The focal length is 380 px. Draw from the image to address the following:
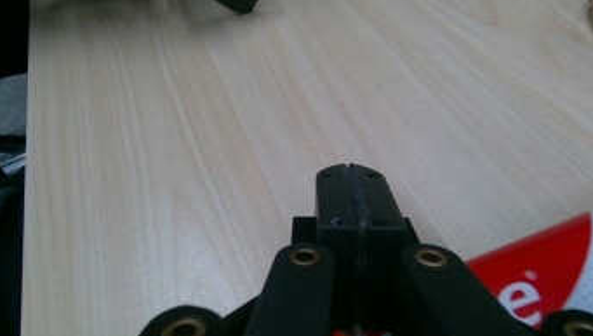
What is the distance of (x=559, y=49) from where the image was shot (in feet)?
0.53

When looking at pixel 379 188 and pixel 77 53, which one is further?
pixel 77 53

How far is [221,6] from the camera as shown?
23.2 cm

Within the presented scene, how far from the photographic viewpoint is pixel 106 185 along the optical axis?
0.17m

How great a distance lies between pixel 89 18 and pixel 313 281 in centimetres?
26.9

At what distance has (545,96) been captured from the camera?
0.15 metres

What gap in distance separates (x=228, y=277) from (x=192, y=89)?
104 millimetres

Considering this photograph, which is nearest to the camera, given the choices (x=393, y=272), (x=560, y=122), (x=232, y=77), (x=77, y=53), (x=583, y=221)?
(x=393, y=272)

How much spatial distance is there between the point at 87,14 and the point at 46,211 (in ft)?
0.51

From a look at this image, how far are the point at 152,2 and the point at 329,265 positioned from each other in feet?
0.81

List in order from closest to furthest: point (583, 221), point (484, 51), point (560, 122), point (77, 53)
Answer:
1. point (583, 221)
2. point (560, 122)
3. point (484, 51)
4. point (77, 53)

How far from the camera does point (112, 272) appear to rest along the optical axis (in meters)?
0.15

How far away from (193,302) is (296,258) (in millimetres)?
81

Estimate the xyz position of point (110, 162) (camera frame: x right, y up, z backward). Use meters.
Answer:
(-0.088, 0.002, -0.181)

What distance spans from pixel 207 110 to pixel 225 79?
0.02 m

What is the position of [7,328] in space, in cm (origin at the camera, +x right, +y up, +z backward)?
(-15.6, -8.7, -20.9)

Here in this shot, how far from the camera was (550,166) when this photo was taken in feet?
0.44

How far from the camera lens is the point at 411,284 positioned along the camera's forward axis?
63mm

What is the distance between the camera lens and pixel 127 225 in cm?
16.0

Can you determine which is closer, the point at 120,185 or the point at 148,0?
the point at 120,185

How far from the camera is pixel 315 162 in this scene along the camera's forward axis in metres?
0.16

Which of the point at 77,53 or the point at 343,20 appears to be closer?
the point at 343,20

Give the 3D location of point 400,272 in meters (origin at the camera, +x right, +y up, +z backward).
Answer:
(0.019, -0.019, -0.068)
